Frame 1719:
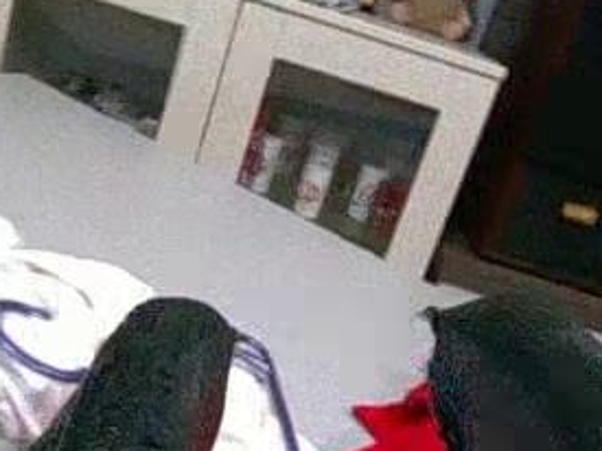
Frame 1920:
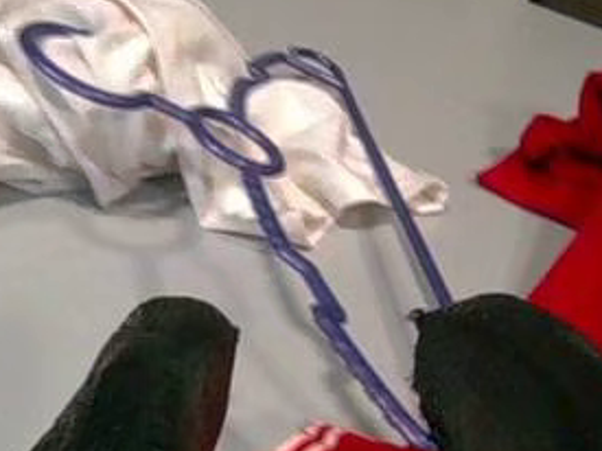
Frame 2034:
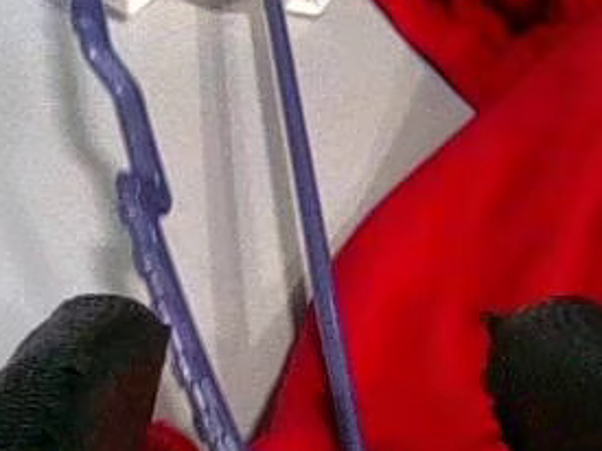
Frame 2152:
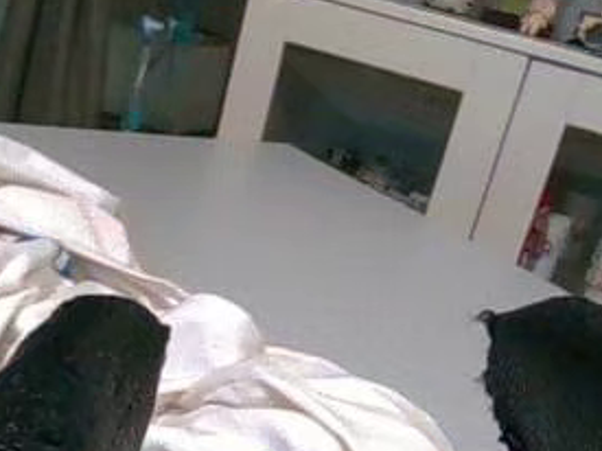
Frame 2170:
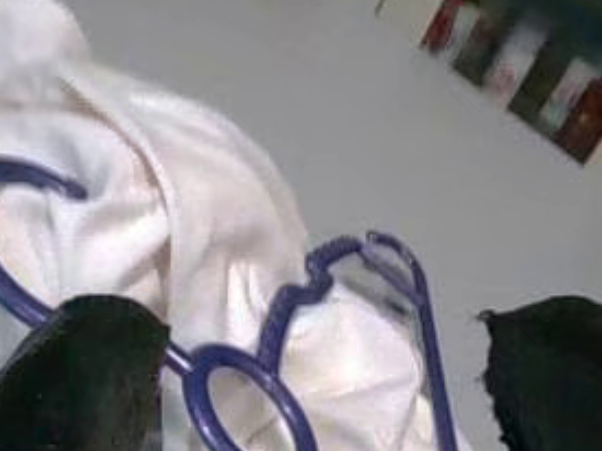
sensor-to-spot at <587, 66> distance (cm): 118.1
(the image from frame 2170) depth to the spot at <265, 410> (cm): 24.6
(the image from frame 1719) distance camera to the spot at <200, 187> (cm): 93.3
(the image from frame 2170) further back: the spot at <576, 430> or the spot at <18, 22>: spot at <18, 22>
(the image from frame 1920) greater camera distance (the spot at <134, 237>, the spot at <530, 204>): spot at <530, 204>
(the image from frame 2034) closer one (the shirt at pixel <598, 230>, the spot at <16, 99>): spot at <16, 99>
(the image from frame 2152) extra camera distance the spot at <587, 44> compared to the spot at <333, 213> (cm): 32.9
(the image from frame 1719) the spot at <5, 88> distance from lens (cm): 105.5
